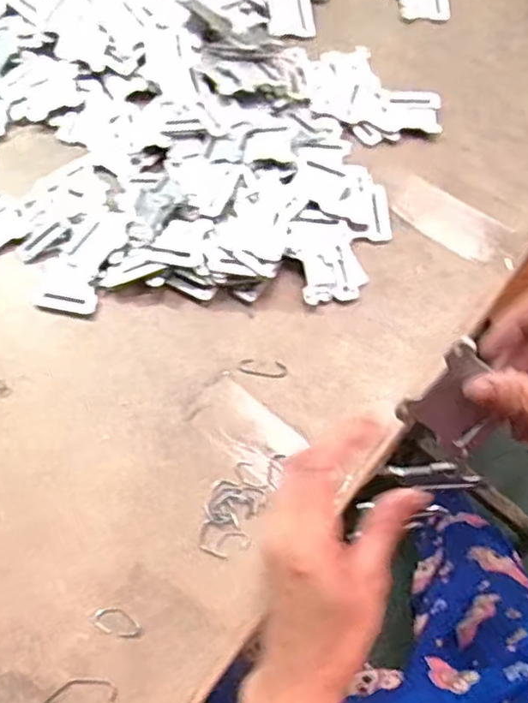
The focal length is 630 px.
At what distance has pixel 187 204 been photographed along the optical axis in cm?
51.4

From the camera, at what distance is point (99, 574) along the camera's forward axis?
1.444ft

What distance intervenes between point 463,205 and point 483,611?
0.413m

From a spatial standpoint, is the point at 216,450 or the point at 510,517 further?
the point at 510,517

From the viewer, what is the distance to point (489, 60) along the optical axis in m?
0.605

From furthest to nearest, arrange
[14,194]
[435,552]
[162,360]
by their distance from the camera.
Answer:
1. [435,552]
2. [14,194]
3. [162,360]

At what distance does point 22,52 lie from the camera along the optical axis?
60.1cm

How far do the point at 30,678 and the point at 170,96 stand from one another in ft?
1.584

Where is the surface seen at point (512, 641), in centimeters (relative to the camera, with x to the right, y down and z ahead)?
(22.9, 26.8, 57.3)

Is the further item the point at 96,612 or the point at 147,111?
the point at 147,111

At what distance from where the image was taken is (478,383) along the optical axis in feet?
0.913

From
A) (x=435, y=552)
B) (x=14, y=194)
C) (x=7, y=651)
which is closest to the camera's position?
(x=7, y=651)

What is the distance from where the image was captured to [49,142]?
583mm

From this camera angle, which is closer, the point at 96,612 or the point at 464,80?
the point at 96,612

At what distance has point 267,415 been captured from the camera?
478mm

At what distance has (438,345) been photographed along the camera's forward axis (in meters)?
0.498

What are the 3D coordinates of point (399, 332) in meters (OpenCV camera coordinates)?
(0.108, -0.015, 0.507)

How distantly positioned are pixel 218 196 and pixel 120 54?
0.193 meters

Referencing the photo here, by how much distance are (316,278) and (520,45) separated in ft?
1.072

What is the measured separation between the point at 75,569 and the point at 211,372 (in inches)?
6.84

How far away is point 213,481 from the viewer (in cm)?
46.3

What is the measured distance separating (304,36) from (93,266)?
0.308 metres

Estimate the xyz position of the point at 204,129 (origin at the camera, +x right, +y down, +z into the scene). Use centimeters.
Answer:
(-5.2, -19.2, 55.6)
